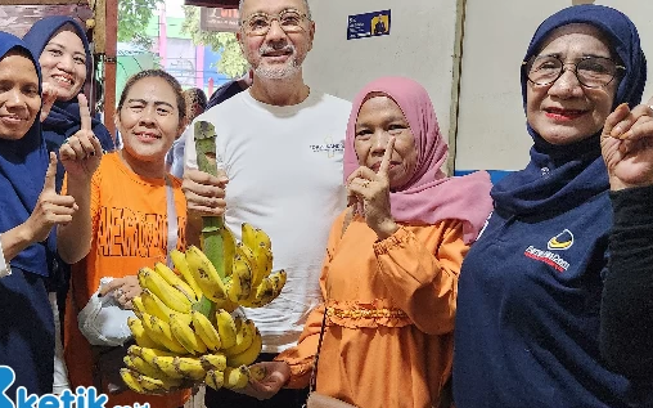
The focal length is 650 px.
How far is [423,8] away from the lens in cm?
372

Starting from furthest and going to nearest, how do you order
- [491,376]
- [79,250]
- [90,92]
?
[90,92] > [79,250] > [491,376]

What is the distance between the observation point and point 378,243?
1.33 m

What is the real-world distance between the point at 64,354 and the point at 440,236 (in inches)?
45.4

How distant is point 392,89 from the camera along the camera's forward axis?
153 cm

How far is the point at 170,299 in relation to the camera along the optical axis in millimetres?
1360

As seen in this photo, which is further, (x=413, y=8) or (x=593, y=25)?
(x=413, y=8)

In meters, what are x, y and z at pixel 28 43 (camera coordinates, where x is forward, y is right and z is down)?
(2.15, -0.99, -0.54)

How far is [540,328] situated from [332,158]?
86cm

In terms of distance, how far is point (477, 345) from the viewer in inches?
48.6

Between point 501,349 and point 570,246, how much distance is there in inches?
8.9

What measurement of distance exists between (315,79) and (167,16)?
2.52 meters

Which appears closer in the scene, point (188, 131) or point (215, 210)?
point (215, 210)

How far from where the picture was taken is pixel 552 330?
1121 millimetres

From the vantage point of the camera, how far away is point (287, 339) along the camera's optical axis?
5.89 feet

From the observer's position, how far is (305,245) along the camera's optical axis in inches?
69.5

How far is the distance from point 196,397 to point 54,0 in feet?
10.3

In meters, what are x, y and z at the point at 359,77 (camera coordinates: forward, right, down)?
(4.07, 0.20, -0.79)

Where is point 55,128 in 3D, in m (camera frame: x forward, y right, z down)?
(2.08, -0.87, -0.24)

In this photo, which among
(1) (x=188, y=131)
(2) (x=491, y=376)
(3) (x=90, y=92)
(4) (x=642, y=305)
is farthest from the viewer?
(3) (x=90, y=92)

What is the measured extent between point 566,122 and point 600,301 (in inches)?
13.3

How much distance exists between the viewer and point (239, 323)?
1422mm

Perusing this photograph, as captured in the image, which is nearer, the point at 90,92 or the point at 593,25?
the point at 593,25
